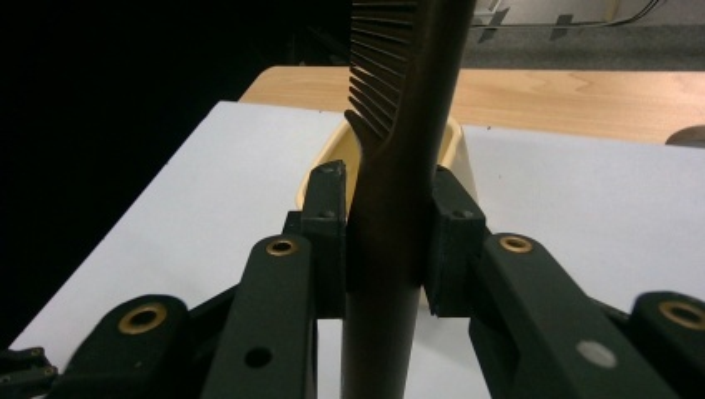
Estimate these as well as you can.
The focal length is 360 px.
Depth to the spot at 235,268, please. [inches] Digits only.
13.5
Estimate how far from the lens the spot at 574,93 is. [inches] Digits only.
13.3
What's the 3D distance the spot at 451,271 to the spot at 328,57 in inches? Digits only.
58.4
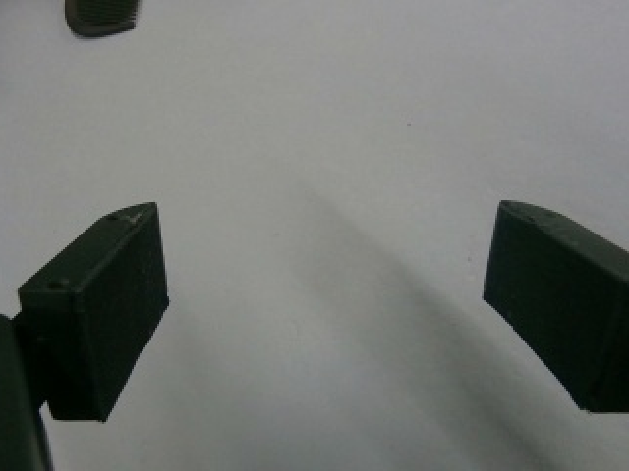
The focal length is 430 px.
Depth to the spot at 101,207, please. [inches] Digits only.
7.3
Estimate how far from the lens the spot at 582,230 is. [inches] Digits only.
3.4
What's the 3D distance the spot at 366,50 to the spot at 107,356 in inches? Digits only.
6.5
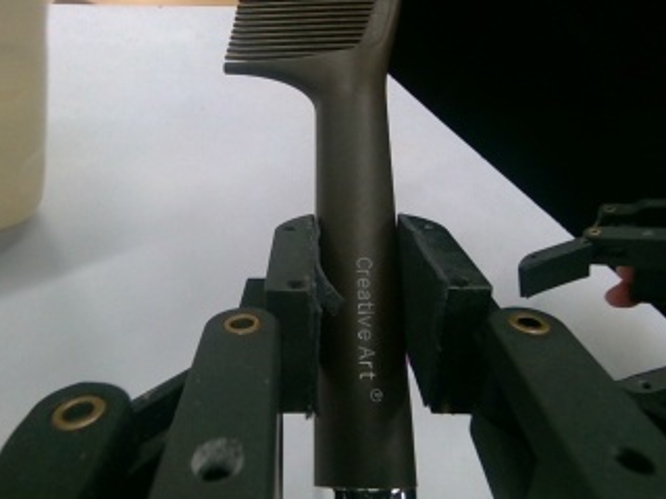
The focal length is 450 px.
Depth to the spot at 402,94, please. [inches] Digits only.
17.7
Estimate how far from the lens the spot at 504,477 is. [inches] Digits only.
2.7
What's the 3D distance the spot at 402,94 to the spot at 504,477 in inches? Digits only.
16.8
